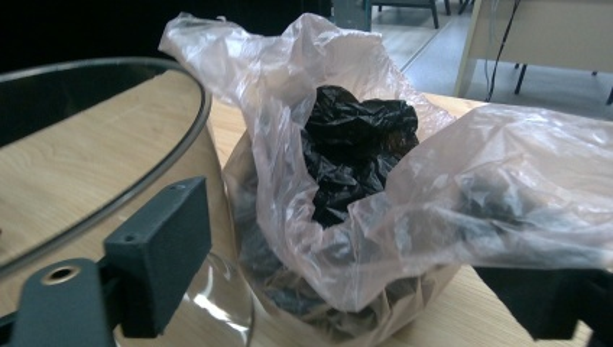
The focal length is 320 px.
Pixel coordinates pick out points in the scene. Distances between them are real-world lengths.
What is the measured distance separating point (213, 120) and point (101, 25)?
3.398ft

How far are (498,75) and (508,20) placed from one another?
83.1cm

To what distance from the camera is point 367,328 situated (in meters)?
0.133

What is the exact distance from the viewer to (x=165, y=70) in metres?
0.163

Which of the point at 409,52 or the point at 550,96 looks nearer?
the point at 550,96

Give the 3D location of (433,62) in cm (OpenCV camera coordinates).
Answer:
(89.1, -77.3, 219.5)

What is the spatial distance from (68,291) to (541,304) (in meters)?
0.093

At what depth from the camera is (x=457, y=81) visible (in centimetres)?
153.6

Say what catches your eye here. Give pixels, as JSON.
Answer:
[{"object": "clear round bowl", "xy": [87, 145]}, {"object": "thin translucent plastic bag", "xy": [498, 188]}]

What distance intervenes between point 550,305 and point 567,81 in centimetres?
239.2

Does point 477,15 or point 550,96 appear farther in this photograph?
point 550,96

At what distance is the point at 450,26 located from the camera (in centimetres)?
283.1

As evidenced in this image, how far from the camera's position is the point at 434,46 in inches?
96.40

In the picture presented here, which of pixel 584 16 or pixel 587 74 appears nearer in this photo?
pixel 584 16

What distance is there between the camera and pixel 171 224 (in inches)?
2.73

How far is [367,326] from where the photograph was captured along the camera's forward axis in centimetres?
13.2

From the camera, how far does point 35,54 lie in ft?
3.367

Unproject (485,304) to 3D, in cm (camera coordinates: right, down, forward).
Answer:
(12.2, 8.9, 21.3)
